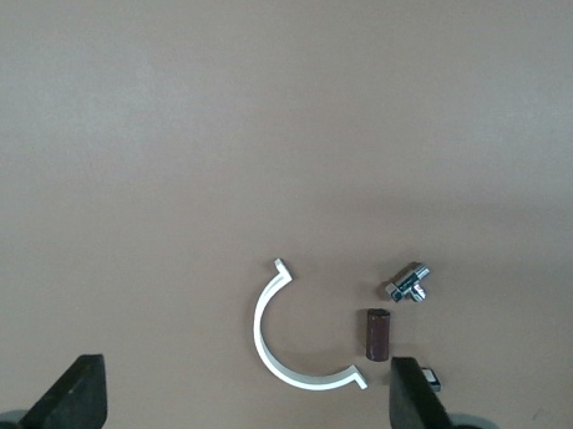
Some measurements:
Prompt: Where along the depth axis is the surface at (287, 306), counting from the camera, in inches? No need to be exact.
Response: 25in

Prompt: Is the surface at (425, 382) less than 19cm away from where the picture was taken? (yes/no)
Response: yes

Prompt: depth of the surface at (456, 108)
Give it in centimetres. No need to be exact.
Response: 60cm

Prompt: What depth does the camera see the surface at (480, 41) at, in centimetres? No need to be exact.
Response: 59cm

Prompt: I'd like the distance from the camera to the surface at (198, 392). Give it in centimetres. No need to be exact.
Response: 64cm

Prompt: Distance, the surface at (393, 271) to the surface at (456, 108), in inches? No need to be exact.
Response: 9in

